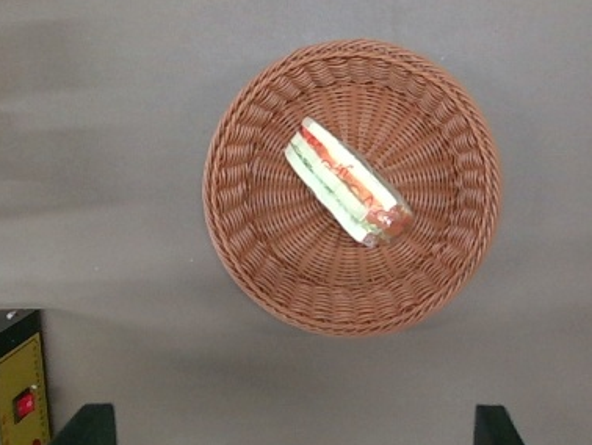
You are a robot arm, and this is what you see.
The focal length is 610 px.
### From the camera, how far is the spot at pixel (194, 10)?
60.3 centimetres

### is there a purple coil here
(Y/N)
N

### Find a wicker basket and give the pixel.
(450, 135)

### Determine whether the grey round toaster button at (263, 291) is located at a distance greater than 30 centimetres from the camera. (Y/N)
This photo doesn't show any grey round toaster button.

